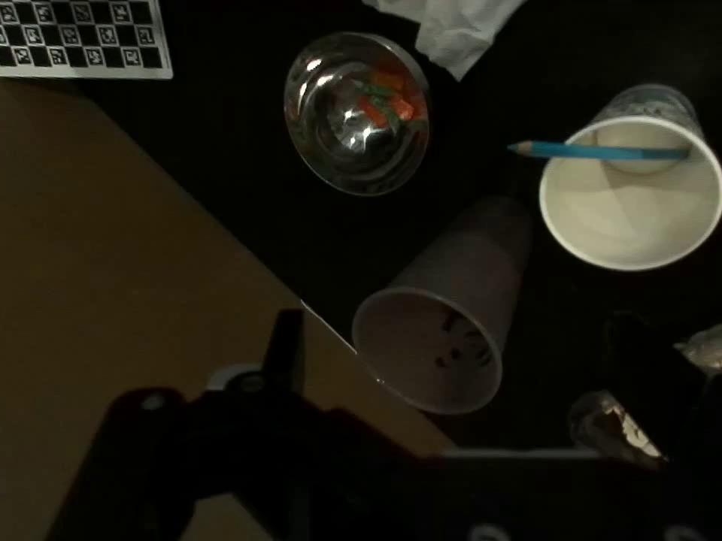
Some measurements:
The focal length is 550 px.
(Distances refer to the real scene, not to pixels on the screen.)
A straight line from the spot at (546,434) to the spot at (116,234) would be 0.484 m long.
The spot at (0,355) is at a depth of 0.438 m.
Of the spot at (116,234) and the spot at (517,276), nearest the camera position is the spot at (517,276).
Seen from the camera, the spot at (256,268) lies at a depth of 0.625 m.
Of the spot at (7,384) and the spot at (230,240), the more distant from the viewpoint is the spot at (230,240).
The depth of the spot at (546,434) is 0.573 m.
